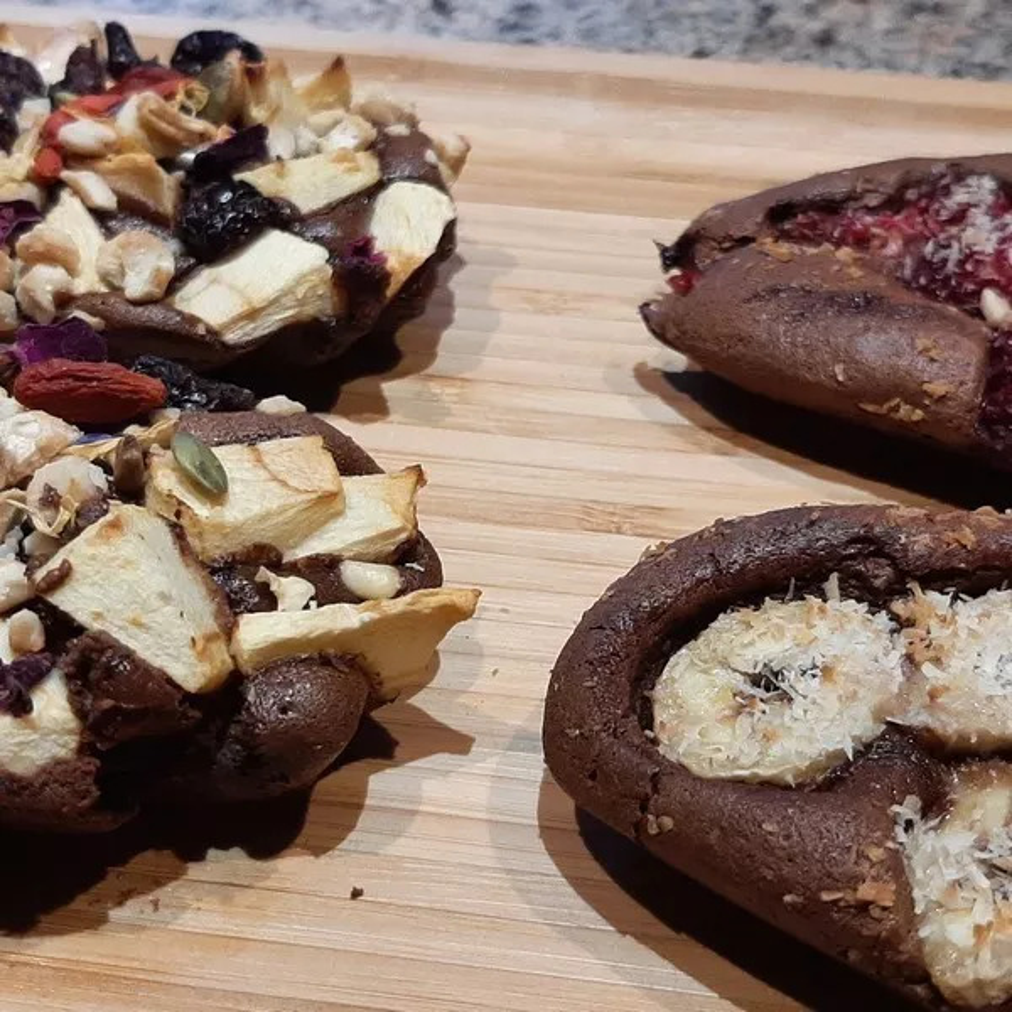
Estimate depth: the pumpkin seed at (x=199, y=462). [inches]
Around 9.4 in
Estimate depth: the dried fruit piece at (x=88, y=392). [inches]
Around 10.2 in
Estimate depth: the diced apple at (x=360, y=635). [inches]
Around 9.2 in
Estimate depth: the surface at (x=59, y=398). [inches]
Around 10.2 in
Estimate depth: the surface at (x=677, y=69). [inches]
Around 14.2 in
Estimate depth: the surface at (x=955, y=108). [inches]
Around 13.9 in
